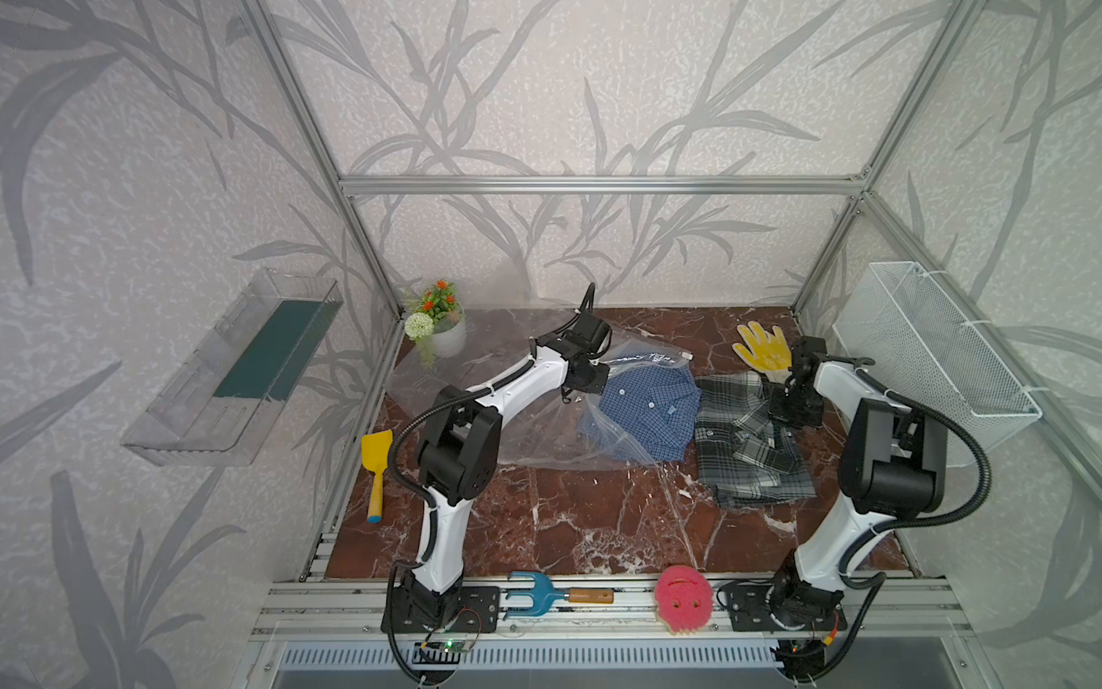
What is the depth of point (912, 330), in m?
0.69
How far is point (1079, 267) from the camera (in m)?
0.58
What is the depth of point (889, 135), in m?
0.87
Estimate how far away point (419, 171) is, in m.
0.95
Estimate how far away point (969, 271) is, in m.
0.74
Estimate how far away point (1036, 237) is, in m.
0.63
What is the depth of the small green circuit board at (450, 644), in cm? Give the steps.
Edges: (427, 644), (474, 644)
Actual size ≈ 8.3 cm
Apparent size = 474 − 427 = 47 px
Focal length ≈ 420 px
Distance from the camera = focal length × actual size ÷ apparent size = 420 × 8.3 ÷ 47 = 74.2 cm
